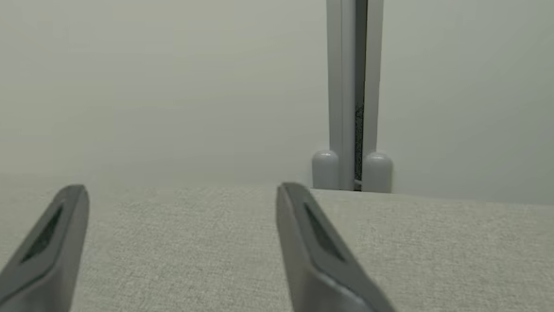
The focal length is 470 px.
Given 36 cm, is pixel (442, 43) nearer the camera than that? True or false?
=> false
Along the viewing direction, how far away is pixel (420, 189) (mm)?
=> about 706 mm
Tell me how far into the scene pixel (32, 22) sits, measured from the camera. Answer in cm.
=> about 70 cm
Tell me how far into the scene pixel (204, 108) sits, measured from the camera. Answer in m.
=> about 0.72 m
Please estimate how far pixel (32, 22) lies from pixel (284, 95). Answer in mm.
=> about 430 mm
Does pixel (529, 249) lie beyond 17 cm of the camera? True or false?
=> true
